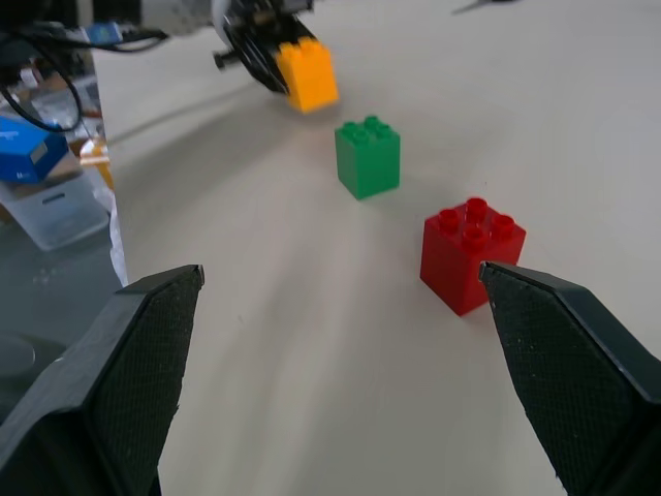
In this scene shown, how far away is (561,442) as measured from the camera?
7.0 centimetres

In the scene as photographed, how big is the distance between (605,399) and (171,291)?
0.260 ft

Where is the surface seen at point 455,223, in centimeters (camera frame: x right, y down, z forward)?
(5.5, -1.0, 17.2)

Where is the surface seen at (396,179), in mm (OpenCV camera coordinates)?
(45, -43, 260)

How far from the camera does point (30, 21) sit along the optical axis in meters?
0.27

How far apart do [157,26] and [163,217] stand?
0.17 m

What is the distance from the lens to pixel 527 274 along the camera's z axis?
0.293ft

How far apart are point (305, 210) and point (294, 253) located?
1.59 inches

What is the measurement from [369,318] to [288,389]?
49 millimetres

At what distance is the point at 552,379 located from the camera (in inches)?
2.89

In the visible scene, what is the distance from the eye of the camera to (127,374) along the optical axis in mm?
64

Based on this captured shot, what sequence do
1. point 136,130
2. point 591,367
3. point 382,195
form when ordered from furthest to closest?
point 136,130
point 382,195
point 591,367

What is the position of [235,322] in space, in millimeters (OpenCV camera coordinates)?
(-43, 37, 199)

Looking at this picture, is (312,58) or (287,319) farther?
(312,58)

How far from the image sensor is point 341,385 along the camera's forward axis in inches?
6.67

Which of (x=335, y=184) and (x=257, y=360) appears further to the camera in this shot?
(x=335, y=184)

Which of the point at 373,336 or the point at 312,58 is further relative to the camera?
the point at 312,58

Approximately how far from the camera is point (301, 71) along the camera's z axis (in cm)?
29.5

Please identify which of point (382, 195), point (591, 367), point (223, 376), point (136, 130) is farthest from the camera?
point (136, 130)

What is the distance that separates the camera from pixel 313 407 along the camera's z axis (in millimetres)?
164

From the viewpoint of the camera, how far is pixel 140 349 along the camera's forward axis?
6.8 centimetres

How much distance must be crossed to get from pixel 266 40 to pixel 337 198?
0.15 metres

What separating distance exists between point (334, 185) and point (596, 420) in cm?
22.6
